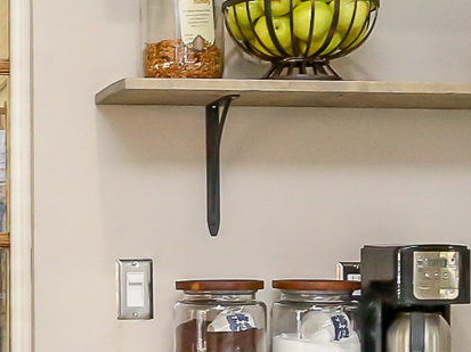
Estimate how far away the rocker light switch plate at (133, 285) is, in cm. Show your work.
Opposite edges: (134, 259), (135, 319)
Actual size ≈ 11.4 cm
Size in pixels = sqrt((135 - 134)^2 + (319 - 259)^2) = 60 px
Focal length ≈ 1370 px
Distance from the camera = focal length * actual size / size in pixels = 1370 * 11.4 / 60 = 260.3 cm
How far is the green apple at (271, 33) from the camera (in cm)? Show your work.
Opposite edges: (273, 17), (274, 56)
Actual size ≈ 6.8 cm
Size in pixels = sqrt((274 - 273)^2 + (56 - 17)^2) = 39 px
Distance from the camera = focal length * actual size / size in pixels = 1370 * 6.8 / 39 = 238.9 cm
